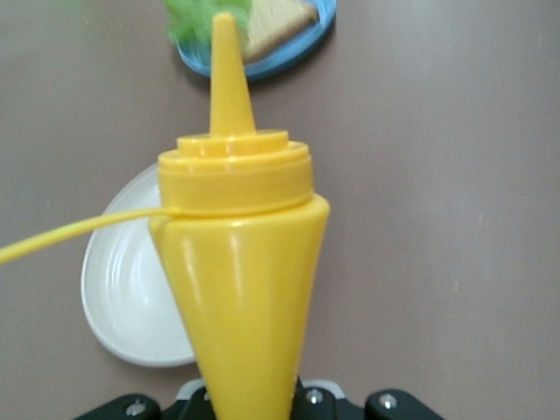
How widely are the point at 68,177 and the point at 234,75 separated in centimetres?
41.4

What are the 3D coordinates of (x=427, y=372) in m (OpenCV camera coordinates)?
(0.097, 0.107, 0.281)

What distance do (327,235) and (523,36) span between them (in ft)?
0.81

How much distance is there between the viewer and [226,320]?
9.8 cm

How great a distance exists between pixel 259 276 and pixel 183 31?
457mm

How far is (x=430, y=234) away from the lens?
32.0cm

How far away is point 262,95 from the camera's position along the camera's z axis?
43.5 cm

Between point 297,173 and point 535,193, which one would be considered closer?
point 297,173

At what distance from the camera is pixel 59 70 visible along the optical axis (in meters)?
0.56

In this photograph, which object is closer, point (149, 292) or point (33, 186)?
point (149, 292)

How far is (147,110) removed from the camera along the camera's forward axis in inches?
18.82

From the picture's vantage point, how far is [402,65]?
1.299ft

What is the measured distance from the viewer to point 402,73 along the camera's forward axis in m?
0.39

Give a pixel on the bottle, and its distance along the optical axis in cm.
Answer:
(241, 272), 9.7 cm

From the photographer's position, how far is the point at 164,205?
0.342 ft

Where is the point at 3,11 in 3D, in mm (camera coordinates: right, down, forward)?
(-428, -308, 678)

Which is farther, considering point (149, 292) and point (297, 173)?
point (149, 292)

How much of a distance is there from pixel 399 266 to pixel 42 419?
31.0cm
